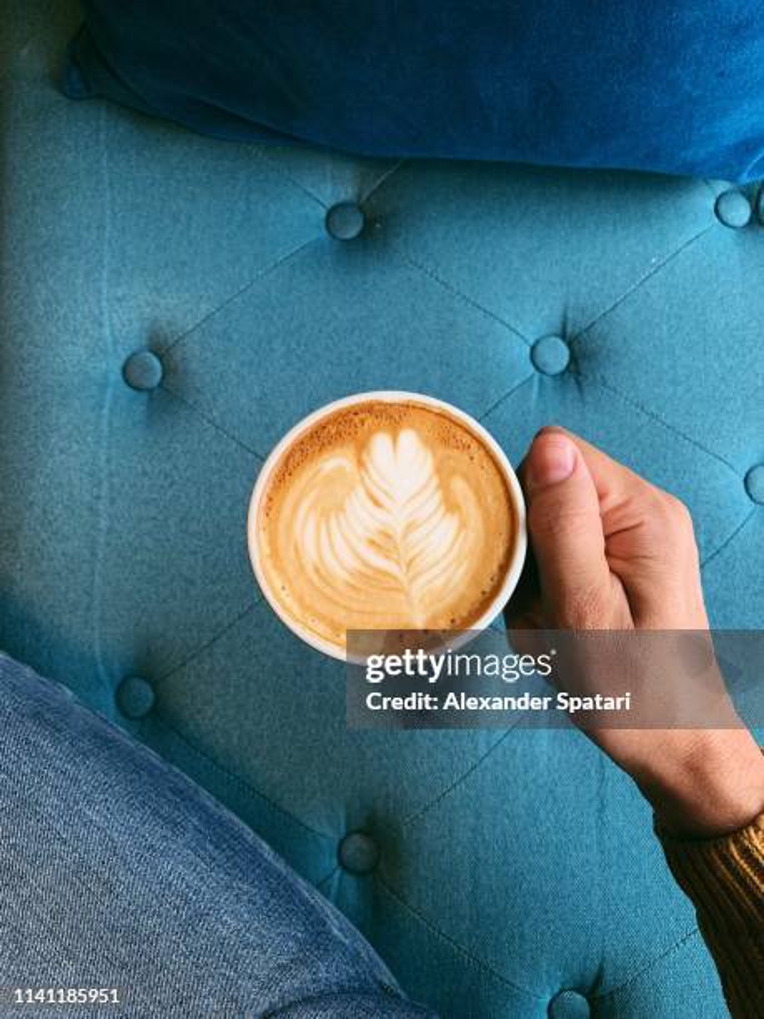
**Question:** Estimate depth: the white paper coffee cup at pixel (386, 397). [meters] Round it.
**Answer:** 0.49 meters

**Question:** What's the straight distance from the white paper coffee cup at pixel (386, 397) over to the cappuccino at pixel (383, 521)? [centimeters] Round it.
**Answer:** 4 centimeters

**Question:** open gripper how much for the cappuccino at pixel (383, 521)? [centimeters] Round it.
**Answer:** 9 centimeters

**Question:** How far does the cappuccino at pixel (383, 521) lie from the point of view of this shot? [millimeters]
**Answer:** 489 millimeters

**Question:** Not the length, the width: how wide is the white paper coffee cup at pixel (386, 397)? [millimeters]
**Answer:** 89 millimeters

